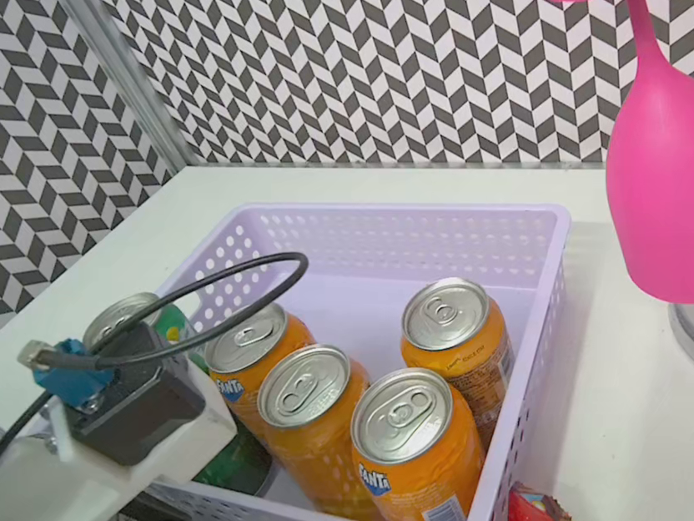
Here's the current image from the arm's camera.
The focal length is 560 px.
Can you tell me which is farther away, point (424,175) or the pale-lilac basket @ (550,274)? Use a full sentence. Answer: Depth comparison of point (424,175) and the pale-lilac basket @ (550,274): the farther is point (424,175).
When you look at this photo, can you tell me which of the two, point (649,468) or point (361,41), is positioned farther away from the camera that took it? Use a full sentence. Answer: Depth comparison of point (649,468) and point (361,41): the farther is point (361,41).
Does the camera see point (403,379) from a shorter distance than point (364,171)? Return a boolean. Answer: true
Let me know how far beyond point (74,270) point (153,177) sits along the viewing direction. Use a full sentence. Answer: The depth of point (153,177) minus the depth of point (74,270) comes out to 7 inches.
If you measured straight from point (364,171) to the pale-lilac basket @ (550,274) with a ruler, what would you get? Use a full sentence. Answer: A string stretched from point (364,171) to the pale-lilac basket @ (550,274) would measure 14 inches.
